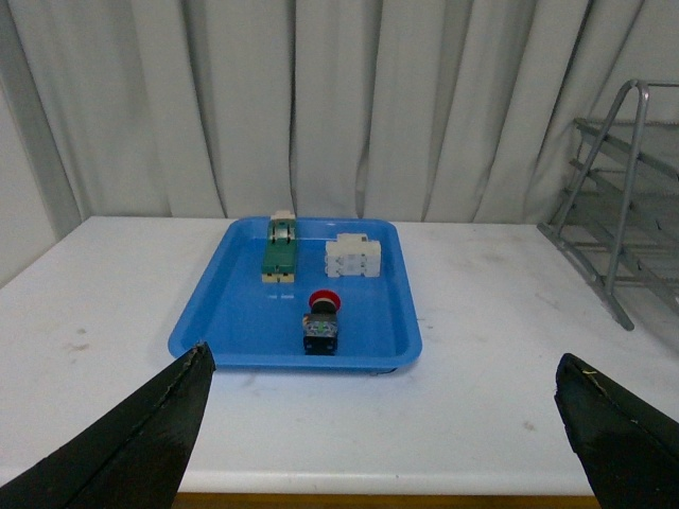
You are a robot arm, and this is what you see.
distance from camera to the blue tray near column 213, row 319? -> 51.0 cm
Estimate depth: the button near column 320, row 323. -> 46.3 cm
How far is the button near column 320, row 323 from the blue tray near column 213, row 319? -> 13.9 cm
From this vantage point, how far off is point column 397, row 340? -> 47.8 cm
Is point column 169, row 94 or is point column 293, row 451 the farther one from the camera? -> point column 169, row 94
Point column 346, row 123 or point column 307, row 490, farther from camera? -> point column 346, row 123
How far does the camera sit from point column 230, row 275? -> 59.1 cm
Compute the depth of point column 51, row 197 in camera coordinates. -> 66.7 cm
